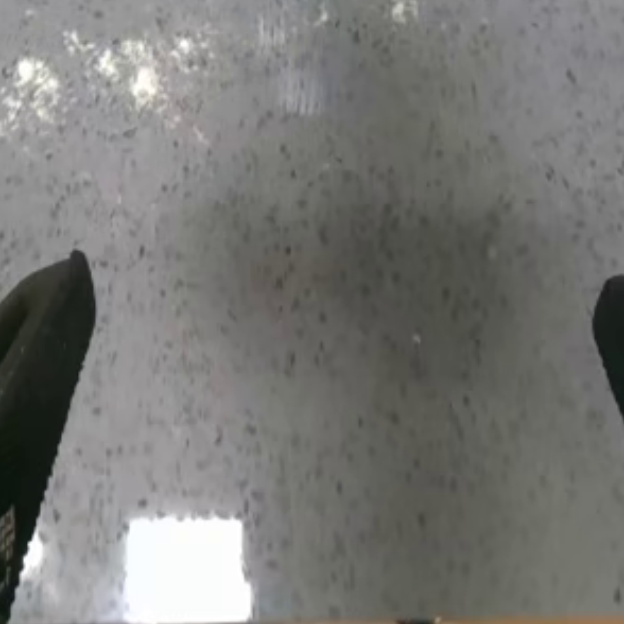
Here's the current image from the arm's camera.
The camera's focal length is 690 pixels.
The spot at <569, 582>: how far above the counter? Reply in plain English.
It's 0.0cm up.

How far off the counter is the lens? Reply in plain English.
It's 25.0cm up.

